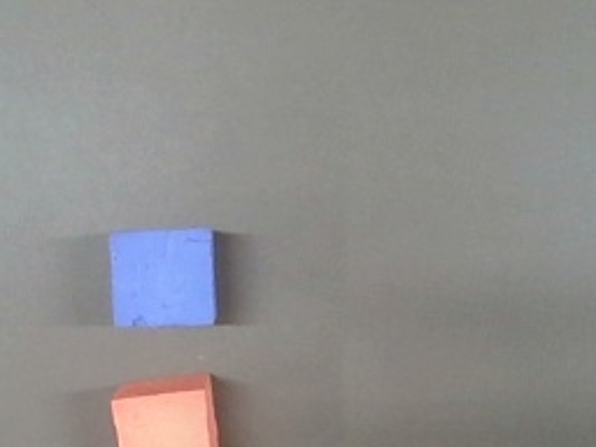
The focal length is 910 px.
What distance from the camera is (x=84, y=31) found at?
0.60 metres

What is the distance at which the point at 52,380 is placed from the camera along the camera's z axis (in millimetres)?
600

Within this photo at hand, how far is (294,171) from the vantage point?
60.9cm

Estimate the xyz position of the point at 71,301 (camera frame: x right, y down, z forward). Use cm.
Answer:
(-15.4, 5.3, 60.1)

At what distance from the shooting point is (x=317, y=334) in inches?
24.01

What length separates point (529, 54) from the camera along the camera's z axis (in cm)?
61.8

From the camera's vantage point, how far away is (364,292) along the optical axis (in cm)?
61.2

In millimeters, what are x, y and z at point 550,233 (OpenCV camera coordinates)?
(167, 9, 618)

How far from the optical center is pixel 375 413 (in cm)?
61.2

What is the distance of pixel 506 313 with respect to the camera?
617 mm

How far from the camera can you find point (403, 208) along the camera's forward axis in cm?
61.3

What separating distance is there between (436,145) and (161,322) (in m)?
0.22

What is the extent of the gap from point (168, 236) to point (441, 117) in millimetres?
199

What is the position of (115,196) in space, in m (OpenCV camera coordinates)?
(-0.123, -0.017, 0.602)

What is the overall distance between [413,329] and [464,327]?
0.113ft
